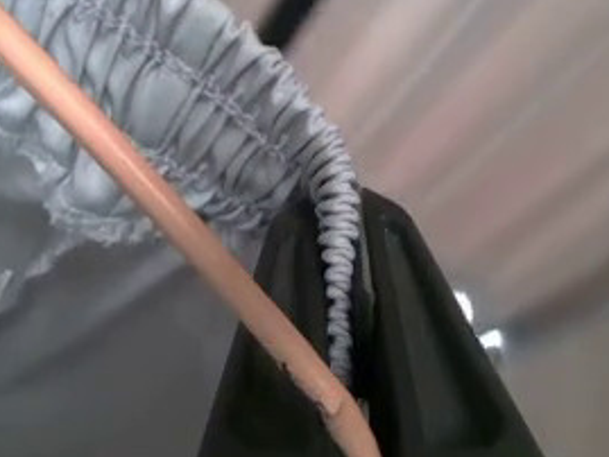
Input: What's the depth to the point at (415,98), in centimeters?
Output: about 128.4 cm
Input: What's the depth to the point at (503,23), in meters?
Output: about 1.164 m
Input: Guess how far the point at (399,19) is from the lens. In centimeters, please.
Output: about 115.1 cm
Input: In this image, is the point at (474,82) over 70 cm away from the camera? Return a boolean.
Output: true
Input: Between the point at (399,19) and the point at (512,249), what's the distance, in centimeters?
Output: about 68.4 cm
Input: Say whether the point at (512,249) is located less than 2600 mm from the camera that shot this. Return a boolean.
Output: true
